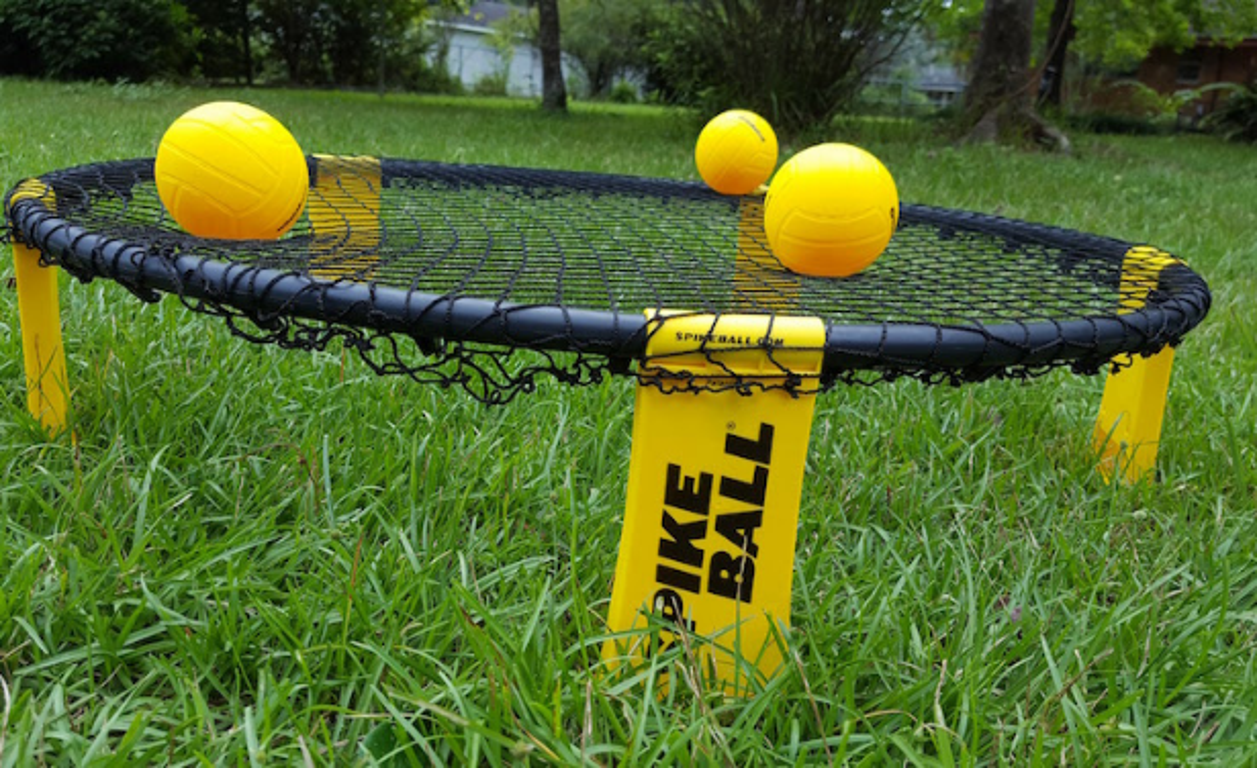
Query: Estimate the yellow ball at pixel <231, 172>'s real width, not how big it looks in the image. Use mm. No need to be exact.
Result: 96
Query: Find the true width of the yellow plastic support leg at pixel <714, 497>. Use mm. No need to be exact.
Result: 86
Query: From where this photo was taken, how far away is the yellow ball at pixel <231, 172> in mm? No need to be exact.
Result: 847
